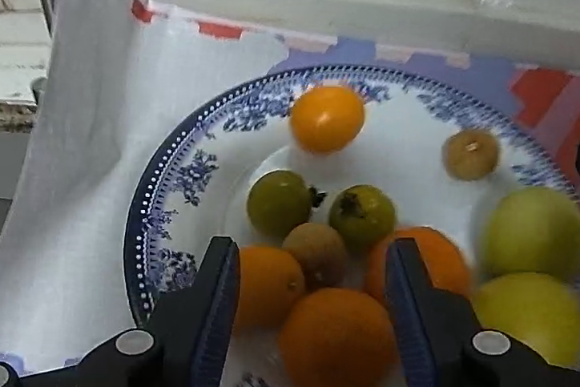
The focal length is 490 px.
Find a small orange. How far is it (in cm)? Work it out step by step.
Position in the image: (327, 119)
Edge pixels: (288, 119), (364, 119)
Size in pixels = 364 − 288 = 76 px
Physical size ≈ 3.7 cm
Distance from the camera = focal length × physical size / size in pixels = 490 × 3.7 / 76 = 23.9 cm
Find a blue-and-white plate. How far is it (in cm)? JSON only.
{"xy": [167, 215], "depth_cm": 19.9}
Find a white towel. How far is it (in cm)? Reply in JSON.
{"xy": [78, 143], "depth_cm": 19.9}
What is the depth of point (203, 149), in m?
0.228
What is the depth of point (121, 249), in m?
0.193
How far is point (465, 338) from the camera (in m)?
0.078
